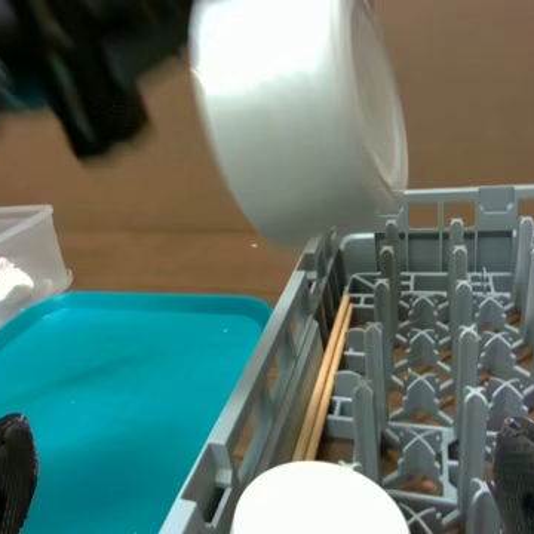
the teal tray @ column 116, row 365 depth (from camera) (millimeters) = 448
sideways move to the teal tray (millimeters) = left 138
